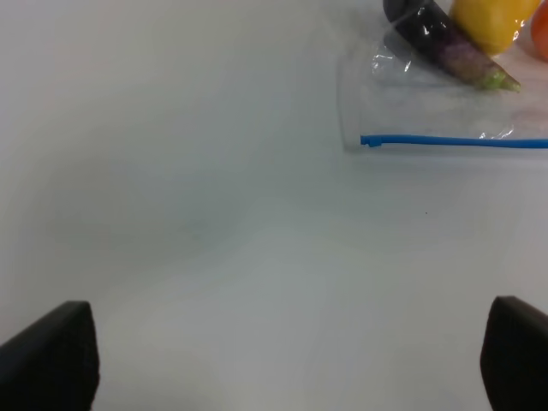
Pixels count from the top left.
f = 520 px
Q: Find the distance between the spot at pixel 465,181 and the spot at pixel 354,315. (in cm) Round it. Reply in plain English.
A: 16cm
Q: How far does the spot at pixel 479,61 sit from the spot at pixel 162,43? (in cm) Round it. Reply in plain English.
A: Somewhere around 31cm.
Q: What distance is the spot at pixel 162,43 from the camera at? (in cm) Round it. Reply in plain English.
A: I'd say 53cm.
Q: Identify the one closer to the camera: the spot at pixel 364,186 or the spot at pixel 479,61. Reply in plain English.
A: Going with the spot at pixel 364,186.
Q: What's the camera depth reading for the spot at pixel 465,181? (in cm) Round it. Reply in plain English.
A: 44cm.
Q: What depth would a depth sensor at the camera report for the spot at pixel 354,315? (in cm) Round it. Reply in plain English.
A: The depth is 36cm.
Q: Estimate the real-world distance between the spot at pixel 487,146 and the spot at pixel 364,186. (in cm) Round it. Reply in plain English.
A: It's about 13cm.
